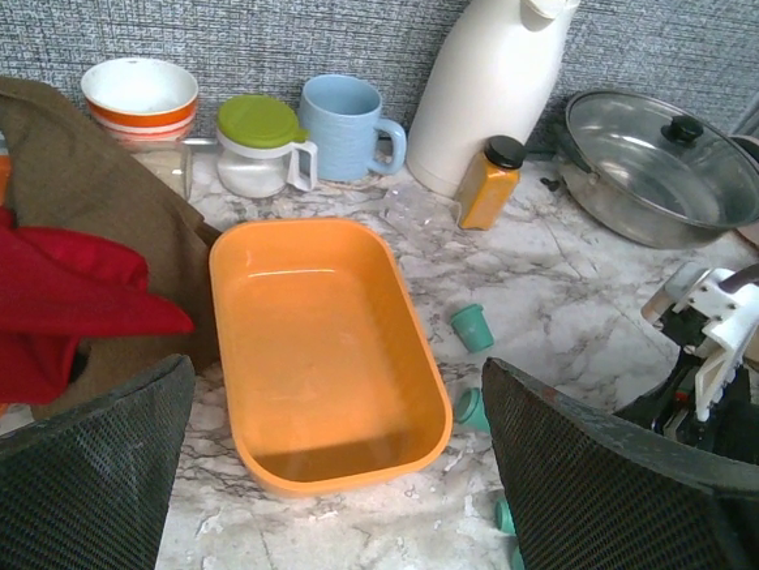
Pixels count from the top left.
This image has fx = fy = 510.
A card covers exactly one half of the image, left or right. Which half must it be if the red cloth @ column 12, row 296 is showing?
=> right
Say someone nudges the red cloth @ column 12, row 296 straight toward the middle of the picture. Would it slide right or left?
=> right
